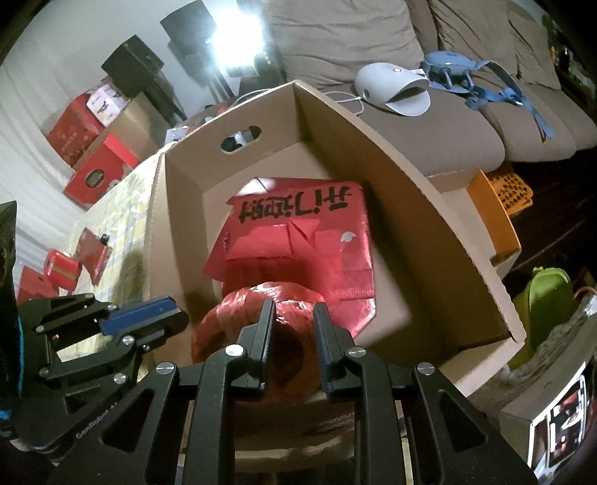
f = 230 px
### Is the camera more than 50 cm away from the surface at (345,228)?
Options: Yes | No
No

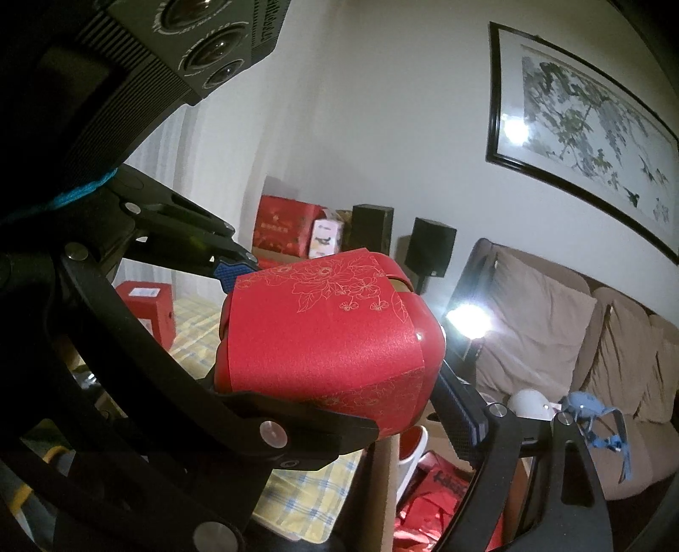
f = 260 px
### Is the camera more than 200 cm away from the surface at (449,145)?
Options: Yes | No
No

